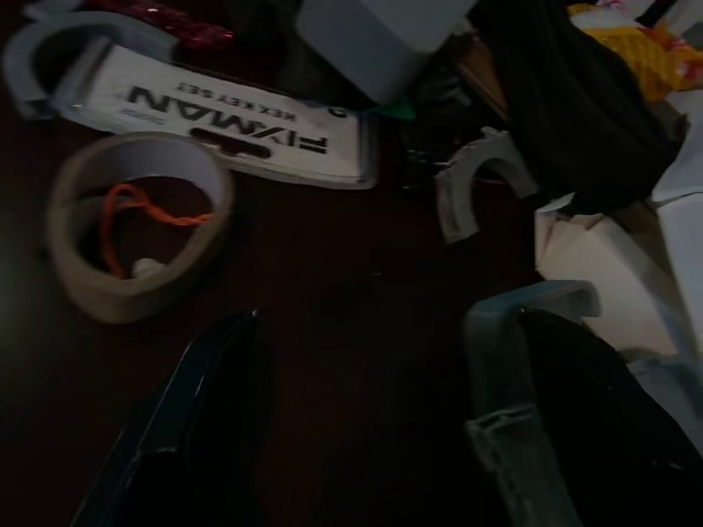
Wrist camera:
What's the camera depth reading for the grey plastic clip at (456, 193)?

6.8 inches

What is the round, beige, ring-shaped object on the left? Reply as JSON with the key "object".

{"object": "roll of tape"}

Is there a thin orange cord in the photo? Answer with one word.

Yes

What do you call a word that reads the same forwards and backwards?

A palindrome

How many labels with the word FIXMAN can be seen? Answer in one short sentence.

There is one label with the word FIXMAN.

